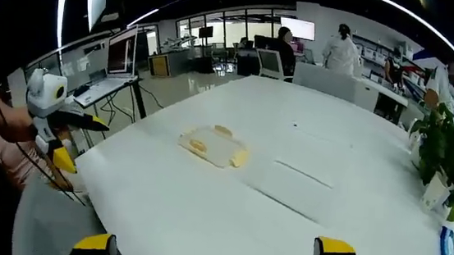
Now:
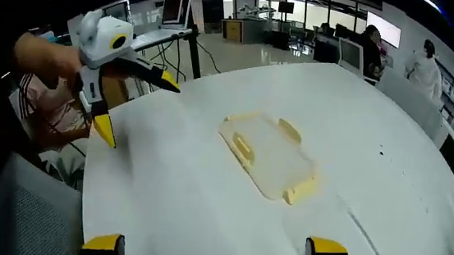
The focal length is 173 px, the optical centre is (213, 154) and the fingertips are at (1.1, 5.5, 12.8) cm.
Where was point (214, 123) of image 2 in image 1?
[173, 140]
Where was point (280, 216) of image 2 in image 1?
[232, 173]
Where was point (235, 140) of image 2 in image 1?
[192, 144]
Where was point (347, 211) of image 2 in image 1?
[274, 160]
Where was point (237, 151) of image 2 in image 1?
[194, 149]
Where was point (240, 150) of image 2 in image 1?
[196, 148]
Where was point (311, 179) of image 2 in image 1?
[244, 151]
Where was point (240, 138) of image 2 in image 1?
[195, 142]
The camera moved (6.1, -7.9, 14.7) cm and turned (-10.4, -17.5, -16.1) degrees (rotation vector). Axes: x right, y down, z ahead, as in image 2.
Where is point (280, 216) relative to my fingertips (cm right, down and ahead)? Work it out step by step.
In image 1: (232, 173)
Lens distortion: too large to triangulate
Depth ≈ 20.4 cm
Right of the camera ≈ 8.8 cm
Down from the camera ≈ 8.1 cm
Offset = (right, down, depth) - fingertips = (8.8, 8.1, 20.4) - (1.1, 5.5, 12.8) = (7.7, 2.6, 7.6) cm
Between the fingers? no
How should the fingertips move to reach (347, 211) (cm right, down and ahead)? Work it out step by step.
In image 1: (274, 160)
Lens distortion: too large to triangulate
Depth ≈ 19.1 cm
Right of the camera ≈ 20.2 cm
Down from the camera ≈ 8.5 cm
Offset = (right, down, depth) - fingertips = (20.2, 8.5, 19.1) - (1.1, 5.5, 12.8) = (19.1, 3.0, 6.3) cm
Between the fingers? no
